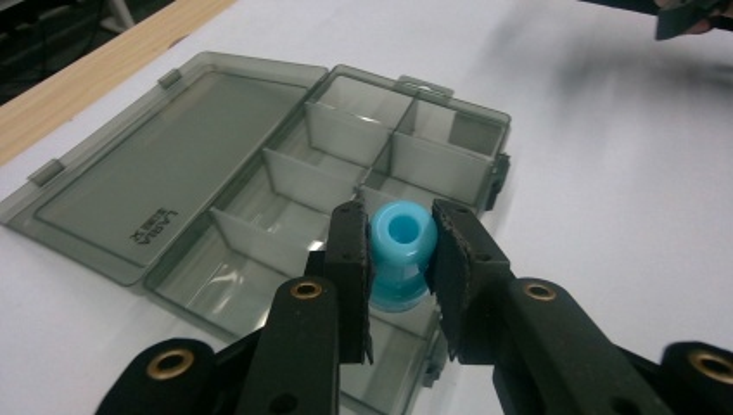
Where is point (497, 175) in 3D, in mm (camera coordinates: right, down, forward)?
(79, -20, 227)

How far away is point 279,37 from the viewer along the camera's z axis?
37.1cm

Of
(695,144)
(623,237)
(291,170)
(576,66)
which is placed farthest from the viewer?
(576,66)

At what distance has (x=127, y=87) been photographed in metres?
0.325

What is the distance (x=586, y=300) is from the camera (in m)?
0.219

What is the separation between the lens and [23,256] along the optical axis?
223 millimetres

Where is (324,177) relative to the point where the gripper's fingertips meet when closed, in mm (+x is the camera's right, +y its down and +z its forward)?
(-34, -25, 102)

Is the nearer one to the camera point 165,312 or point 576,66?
point 165,312

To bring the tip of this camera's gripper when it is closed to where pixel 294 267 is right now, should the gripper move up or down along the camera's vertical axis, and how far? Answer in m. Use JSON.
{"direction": "down", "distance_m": 0.025}

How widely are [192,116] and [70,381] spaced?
0.193m

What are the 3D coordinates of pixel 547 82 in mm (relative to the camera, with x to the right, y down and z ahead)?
(164, -115, 340)

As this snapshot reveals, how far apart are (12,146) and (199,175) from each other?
16.6 cm

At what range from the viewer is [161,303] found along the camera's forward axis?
0.569 feet

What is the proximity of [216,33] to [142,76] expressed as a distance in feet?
0.282

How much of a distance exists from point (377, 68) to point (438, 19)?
110mm

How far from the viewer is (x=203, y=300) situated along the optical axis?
0.688 feet

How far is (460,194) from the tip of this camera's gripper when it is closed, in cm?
14.5

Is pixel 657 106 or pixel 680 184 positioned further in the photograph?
pixel 657 106

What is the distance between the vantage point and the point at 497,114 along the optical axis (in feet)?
0.810

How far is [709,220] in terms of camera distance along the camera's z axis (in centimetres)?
25.6

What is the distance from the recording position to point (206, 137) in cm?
28.3

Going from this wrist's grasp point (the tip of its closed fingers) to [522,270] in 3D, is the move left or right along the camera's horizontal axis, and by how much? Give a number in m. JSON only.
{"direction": "right", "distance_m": 0.086}

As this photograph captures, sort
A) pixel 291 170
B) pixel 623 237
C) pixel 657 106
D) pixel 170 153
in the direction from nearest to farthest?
pixel 291 170
pixel 623 237
pixel 170 153
pixel 657 106

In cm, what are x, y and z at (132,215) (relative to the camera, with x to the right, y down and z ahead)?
(-15.1, 0.5, 24.0)

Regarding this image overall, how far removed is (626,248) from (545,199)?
0.188 feet

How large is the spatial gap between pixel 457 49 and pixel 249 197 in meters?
0.251

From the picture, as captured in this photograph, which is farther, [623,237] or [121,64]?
[121,64]
